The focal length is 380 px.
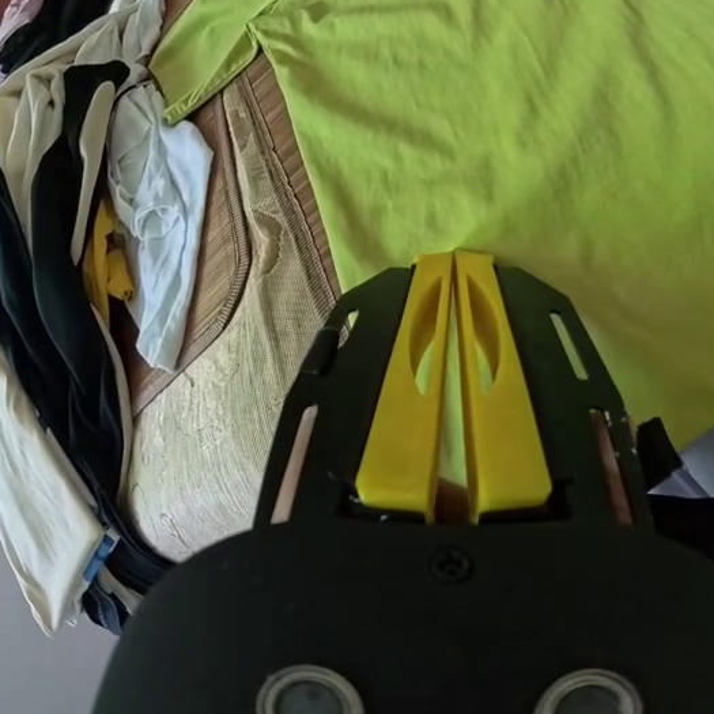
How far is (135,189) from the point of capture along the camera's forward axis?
33.6 centimetres

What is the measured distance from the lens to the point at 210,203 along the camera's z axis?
0.953 feet

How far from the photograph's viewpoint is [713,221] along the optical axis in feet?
0.316

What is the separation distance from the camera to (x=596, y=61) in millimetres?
124

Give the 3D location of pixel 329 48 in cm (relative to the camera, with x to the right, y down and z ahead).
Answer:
(-3.2, -21.9, 22.3)

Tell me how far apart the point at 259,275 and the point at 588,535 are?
23.0 centimetres

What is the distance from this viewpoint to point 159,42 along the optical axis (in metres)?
0.397

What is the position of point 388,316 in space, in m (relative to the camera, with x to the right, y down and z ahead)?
(0.008, -0.010, 0.099)

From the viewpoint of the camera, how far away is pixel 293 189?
239mm

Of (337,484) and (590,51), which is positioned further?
(590,51)

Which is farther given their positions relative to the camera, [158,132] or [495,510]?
[158,132]

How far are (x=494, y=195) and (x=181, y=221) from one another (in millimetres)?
263

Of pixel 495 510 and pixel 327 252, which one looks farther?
pixel 327 252

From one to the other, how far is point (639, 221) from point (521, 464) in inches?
4.54

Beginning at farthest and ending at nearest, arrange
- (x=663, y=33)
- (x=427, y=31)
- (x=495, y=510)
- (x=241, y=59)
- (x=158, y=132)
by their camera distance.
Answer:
(x=158, y=132), (x=241, y=59), (x=427, y=31), (x=663, y=33), (x=495, y=510)

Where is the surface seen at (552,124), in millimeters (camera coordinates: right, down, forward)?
(87, -105, 137)

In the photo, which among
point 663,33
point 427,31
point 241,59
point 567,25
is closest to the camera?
point 663,33

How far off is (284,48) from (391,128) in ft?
0.475

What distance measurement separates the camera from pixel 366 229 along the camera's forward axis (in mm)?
193

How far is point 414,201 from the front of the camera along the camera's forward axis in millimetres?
179

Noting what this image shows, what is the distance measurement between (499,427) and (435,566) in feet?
0.101

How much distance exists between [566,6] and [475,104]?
0.088m

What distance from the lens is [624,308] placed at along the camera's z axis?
0.393ft
